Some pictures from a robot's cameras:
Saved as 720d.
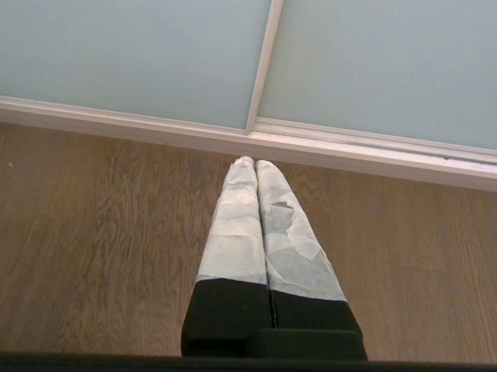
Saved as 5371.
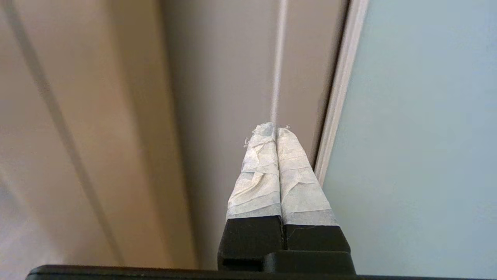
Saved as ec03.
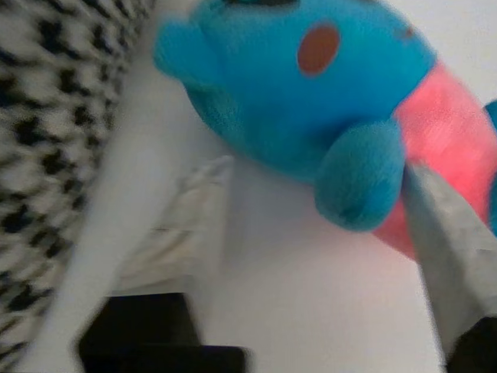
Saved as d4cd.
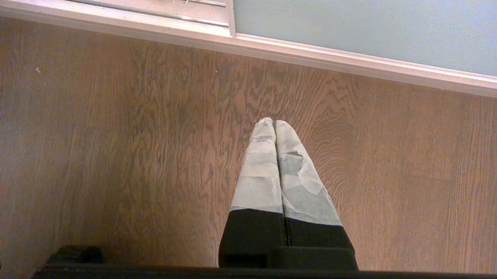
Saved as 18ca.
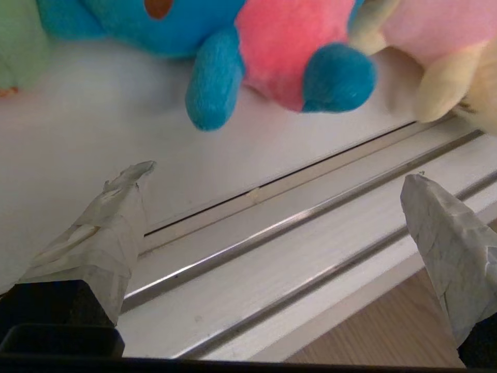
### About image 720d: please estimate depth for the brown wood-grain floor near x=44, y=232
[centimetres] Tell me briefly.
Roughly 68.4 cm from the viewpoint.

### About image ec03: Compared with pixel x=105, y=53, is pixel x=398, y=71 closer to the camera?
yes

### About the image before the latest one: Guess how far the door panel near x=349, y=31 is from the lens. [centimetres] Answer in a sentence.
The depth is 42.6 cm.

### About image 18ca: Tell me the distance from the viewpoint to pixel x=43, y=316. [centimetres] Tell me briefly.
Roughly 6.8 cm from the viewpoint.

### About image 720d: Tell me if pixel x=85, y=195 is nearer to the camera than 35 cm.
no

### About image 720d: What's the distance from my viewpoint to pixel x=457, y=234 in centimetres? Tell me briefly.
Looks like 81.7 cm.

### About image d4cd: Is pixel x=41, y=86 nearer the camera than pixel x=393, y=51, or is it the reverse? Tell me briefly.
Going with pixel x=393, y=51.

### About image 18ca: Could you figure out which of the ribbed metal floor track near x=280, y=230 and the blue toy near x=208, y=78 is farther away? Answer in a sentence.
The ribbed metal floor track sits farther back.

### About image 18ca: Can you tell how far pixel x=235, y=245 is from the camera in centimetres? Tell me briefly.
About 21.8 cm from the camera.

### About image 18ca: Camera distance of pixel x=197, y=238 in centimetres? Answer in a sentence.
That's 21.2 cm.

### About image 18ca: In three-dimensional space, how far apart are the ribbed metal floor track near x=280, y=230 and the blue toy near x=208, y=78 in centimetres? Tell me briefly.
roughly 10.9 cm

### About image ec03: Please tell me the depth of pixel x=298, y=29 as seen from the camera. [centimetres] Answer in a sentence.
That's 12.6 cm.

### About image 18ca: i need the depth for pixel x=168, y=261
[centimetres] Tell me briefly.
Maybe 20.3 cm.

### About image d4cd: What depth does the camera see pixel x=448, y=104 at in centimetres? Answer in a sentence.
It's about 61.1 cm away.

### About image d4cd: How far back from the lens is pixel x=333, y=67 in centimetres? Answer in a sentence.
Pixel x=333, y=67 sits about 58.0 cm away.

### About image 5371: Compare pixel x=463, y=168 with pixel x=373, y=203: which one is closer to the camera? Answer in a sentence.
Pixel x=463, y=168 is closer.

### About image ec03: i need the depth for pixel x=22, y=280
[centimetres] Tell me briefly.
Looks like 14.8 cm.

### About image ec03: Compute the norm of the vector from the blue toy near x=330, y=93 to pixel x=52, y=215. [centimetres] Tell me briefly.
~11.5 cm

